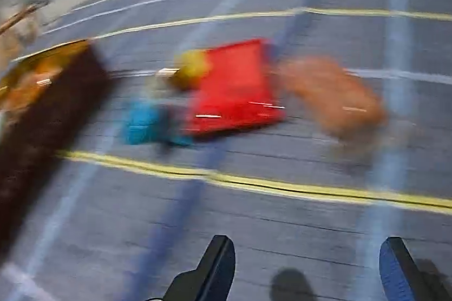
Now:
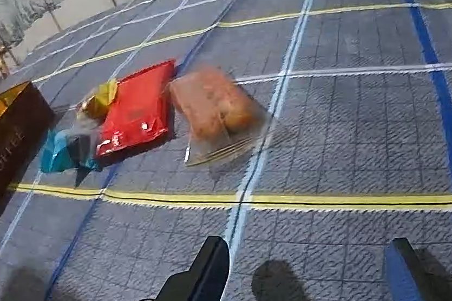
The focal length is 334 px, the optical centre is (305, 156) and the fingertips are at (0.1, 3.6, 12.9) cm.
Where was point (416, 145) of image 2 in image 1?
out of view
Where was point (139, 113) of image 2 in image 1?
[242, 91]
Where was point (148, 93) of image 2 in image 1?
[248, 70]
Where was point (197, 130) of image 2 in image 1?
[326, 119]
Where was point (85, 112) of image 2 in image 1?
[167, 80]
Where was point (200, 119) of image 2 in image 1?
[328, 108]
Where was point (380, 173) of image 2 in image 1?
out of view
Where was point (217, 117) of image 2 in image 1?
[351, 109]
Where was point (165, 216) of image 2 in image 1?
[298, 208]
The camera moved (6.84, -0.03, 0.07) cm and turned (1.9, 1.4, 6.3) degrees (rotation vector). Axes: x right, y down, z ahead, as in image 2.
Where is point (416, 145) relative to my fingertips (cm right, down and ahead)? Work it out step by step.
Match in image 1: out of view, so can't triangulate
Estimated depth ≈ 16.4 cm
Right of the camera ≈ 5.7 cm
Down from the camera ≈ -0.6 cm
Offset = (right, down, depth) − fingertips = (5.7, -0.6, 16.4) − (0.1, 3.6, 12.9) = (5.6, -4.2, 3.5) cm
Between the fingers? no
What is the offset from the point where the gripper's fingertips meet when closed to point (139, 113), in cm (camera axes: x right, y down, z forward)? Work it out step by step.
Match in image 1: (242, 91)
Lens distortion: too large to triangulate
Estimated depth ≈ 21.7 cm
Right of the camera ≈ -11.8 cm
Down from the camera ≈ -3.1 cm
Offset = (right, down, depth) − fingertips = (-11.8, -3.1, 21.7) − (0.1, 3.6, 12.9) = (-11.9, -6.7, 8.8) cm
Between the fingers? no
